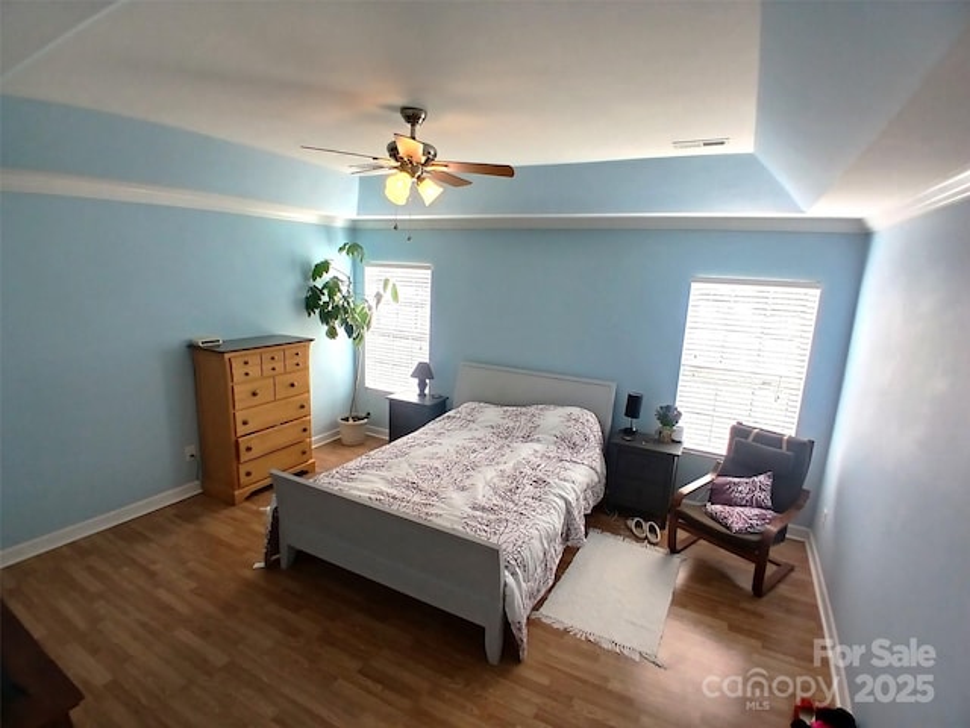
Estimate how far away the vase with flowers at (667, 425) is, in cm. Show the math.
Opposite edges: (668, 404), (668, 442)
Real size: about 31.5 cm
Size in pixels = 442 - 404 = 38 px
Focal length: about 450 px
Distance = focal length * real size / size in pixels = 450 * 31.5 / 38 = 373.0 cm
